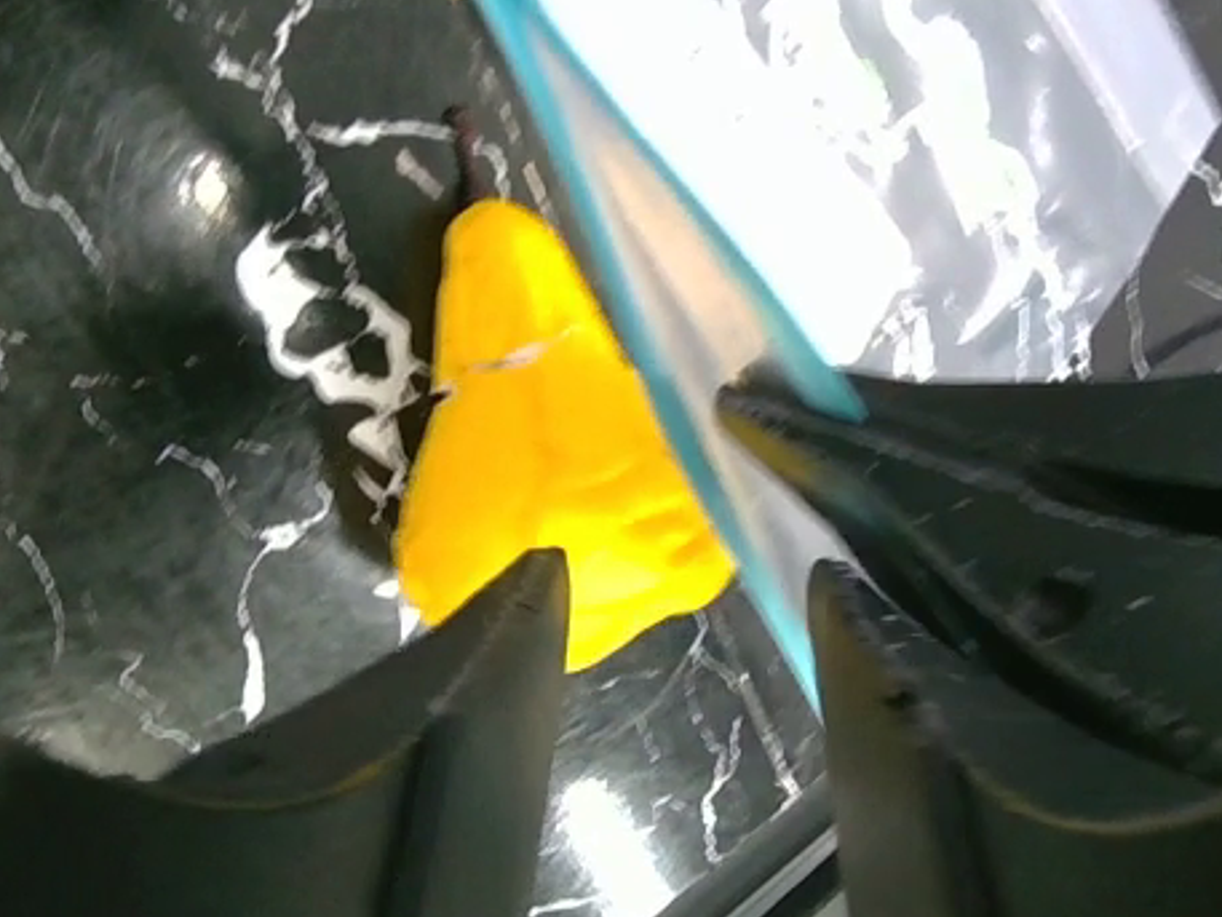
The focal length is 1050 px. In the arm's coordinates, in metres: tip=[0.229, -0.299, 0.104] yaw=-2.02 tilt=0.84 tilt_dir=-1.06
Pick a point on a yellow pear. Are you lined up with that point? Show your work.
Yellow pear: pixel (544, 439)
Going straight down, the gripper lands at: (579, 524)
Gap right in the image ≈ -0.002 m
Gap up in the image ≈ 0.013 m
Image right, in the arm's axes = (cos(yaw), sin(yaw)) = (cos(-2.02), sin(-2.02)) = (-0.434, -0.901)
Image up, in the arm's axes = (-sin(yaw), cos(yaw)) = (0.901, -0.434)
Move = gap right · image right + gap up · image up = -0.002 · (-0.434, -0.901) + 0.013 · (0.901, -0.434) = (0.013, -0.004) m
New position = tip + move = (0.229, -0.299) + (0.013, -0.004) = (0.242, -0.303) m
Distance to move = √(0.013² + (-0.004)²) = 0.014 m
Lined up (within 0.02 m)? 0.014 < 0.02, so yes
